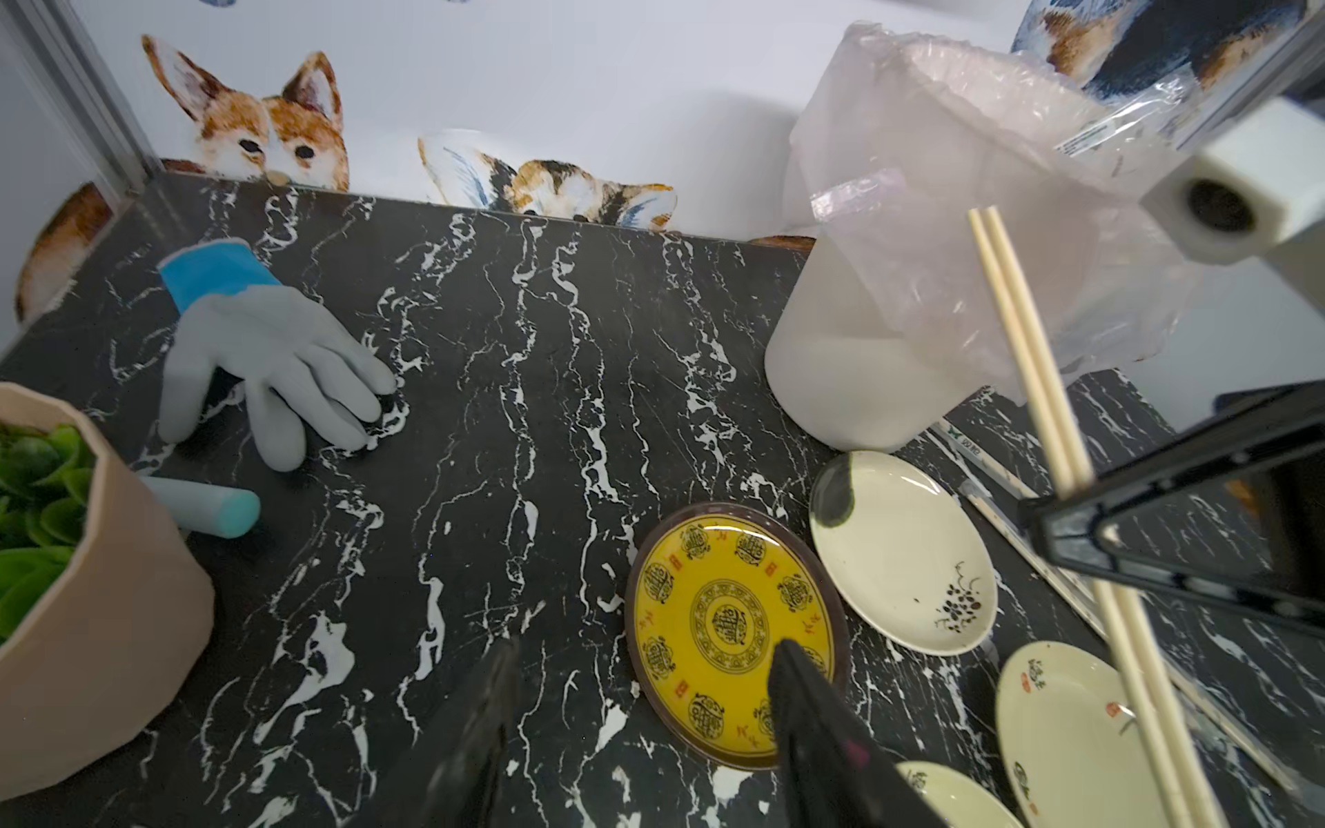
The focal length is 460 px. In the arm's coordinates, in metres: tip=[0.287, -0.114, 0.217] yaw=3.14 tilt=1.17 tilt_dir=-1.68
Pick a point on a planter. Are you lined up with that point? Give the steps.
Planter: at (99, 657)
Going straight down, the gripper lands at: (554, 757)
Gap right in the picture ≈ -0.188 m
Gap up in the picture ≈ 0.023 m
Picture right, in the arm's axes = (cos(yaw), sin(yaw)) = (cos(3.14), sin(3.14)) = (-1.000, 0.002)
Picture up, in the arm's axes = (-sin(yaw), cos(yaw)) = (-0.002, -1.000)
Move = gap right × picture right + gap up × picture up = -0.188 × (-1.000, 0.002) + 0.023 × (-0.002, -1.000) = (0.188, -0.023) m
New position = tip + move = (0.287, -0.114) + (0.188, -0.023) = (0.475, -0.137) m
Length of the move = √(0.188² + (-0.023)²) = 0.189 m
Lined up (within 0.02 m)? 0.189 ≥ 0.02, so no
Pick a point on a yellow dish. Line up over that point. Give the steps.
Yellow dish: at (729, 588)
Going straight down, the gripper lands at: (554, 757)
Gap right in the picture ≈ 0.106 m
Gap up in the picture ≈ 0.089 m
Picture right, in the arm's axes = (cos(yaw), sin(yaw)) = (cos(3.14), sin(3.14)) = (-1.000, 0.002)
Picture up, in the arm's axes = (-sin(yaw), cos(yaw)) = (-0.002, -1.000)
Move = gap right × picture right + gap up × picture up = 0.106 × (-1.000, 0.002) + 0.089 × (-0.002, -1.000) = (-0.106, -0.089) m
New position = tip + move = (0.287, -0.114) + (-0.106, -0.089) = (0.181, -0.203) m
Length of the move = √((-0.106)² + (-0.089)²) = 0.138 m
Lined up before moving (within 0.02 m)? 0.138 ≥ 0.02, so no
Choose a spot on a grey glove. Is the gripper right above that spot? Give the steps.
Grey glove: at (259, 332)
Going straight down, the gripper lands at: (554, 757)
Gap right in the picture ≈ -0.240 m
Gap up in the picture ≈ 0.229 m
Picture right, in the arm's axes = (cos(yaw), sin(yaw)) = (cos(3.14), sin(3.14)) = (-1.000, 0.002)
Picture up, in the arm's axes = (-sin(yaw), cos(yaw)) = (-0.002, -1.000)
Move = gap right × picture right + gap up × picture up = -0.240 × (-1.000, 0.002) + 0.229 × (-0.002, -1.000) = (0.240, -0.229) m
New position = tip + move = (0.287, -0.114) + (0.240, -0.229) = (0.527, -0.343) m
Length of the move = √(0.240² + (-0.229)²) = 0.332 m
Lined up (within 0.02 m)? 0.332 ≥ 0.02, so no
